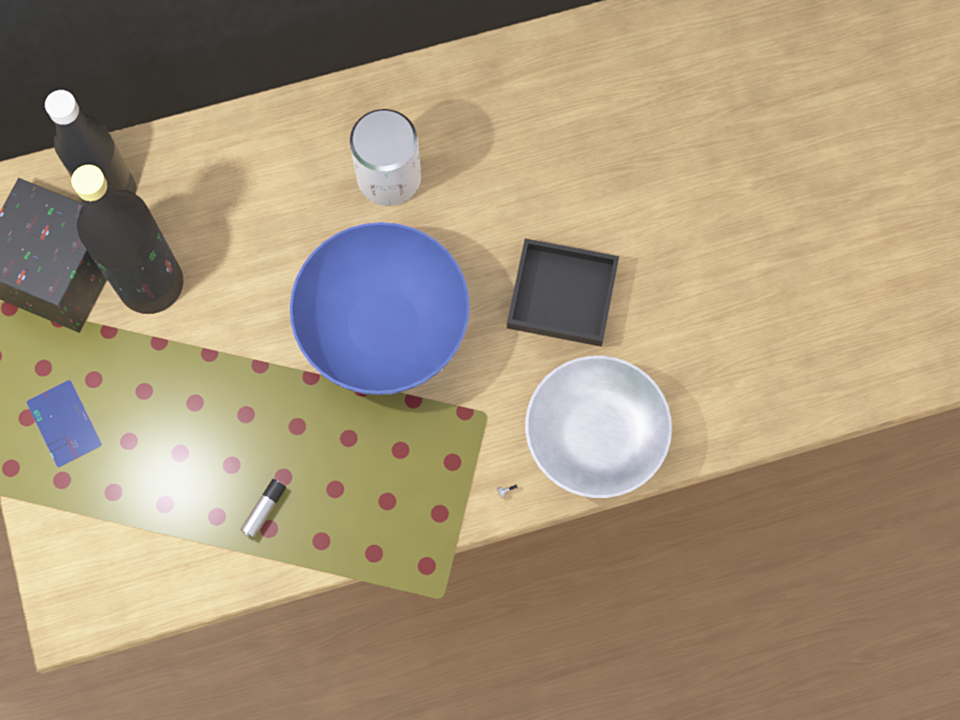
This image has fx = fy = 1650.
Judging by eye, the card near <64, 423> is 1.82 m from the camera.
From where the picture was taken, the battery near <262, 508> is about 1.77 m away.
Of the spot at <390, 387> and the spot at <116, 119>, the lower depth value goes to the spot at <390, 387>.
